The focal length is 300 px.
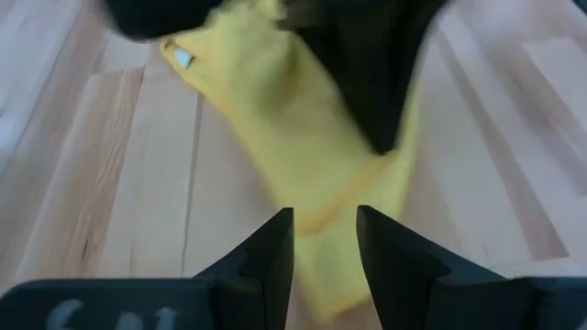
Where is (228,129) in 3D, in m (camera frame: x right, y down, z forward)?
(-0.042, -0.024, 0.184)

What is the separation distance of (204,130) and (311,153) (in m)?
0.073

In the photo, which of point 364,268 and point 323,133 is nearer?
point 364,268

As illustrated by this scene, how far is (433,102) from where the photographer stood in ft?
0.591

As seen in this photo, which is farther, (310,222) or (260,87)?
(260,87)

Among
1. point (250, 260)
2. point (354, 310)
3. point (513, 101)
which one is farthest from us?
point (513, 101)

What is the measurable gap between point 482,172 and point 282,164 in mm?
104

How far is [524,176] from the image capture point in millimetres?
151

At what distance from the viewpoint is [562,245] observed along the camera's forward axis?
132 millimetres

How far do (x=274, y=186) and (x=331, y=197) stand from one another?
0.031 metres

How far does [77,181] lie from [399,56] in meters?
0.189

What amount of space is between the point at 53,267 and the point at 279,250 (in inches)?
5.76

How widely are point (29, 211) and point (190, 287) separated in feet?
0.636

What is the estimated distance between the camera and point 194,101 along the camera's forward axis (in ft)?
0.655

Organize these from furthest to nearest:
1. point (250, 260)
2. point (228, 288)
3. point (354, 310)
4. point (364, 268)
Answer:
1. point (354, 310)
2. point (364, 268)
3. point (250, 260)
4. point (228, 288)

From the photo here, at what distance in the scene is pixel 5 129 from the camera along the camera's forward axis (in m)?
0.204

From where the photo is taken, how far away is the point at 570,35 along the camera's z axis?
19.8 cm

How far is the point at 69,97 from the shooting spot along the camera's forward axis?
0.702 feet

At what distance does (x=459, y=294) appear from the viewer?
0.049m

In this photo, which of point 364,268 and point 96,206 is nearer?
point 364,268

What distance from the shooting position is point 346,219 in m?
0.139

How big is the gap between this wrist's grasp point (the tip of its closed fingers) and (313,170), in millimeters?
44

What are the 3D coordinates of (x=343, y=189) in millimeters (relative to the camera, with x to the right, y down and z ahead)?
(23, 10, 145)

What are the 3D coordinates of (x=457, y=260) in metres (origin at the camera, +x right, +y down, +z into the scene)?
(0.035, 0.020, 0.064)

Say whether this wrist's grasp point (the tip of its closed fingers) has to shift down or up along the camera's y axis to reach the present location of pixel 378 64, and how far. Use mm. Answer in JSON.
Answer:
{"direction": "up", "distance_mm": 60}

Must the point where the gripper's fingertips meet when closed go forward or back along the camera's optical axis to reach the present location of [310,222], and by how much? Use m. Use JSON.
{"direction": "forward", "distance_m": 0.029}

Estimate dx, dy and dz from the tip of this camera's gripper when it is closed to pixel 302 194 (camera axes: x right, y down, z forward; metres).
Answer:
(-0.007, -0.006, 0.035)
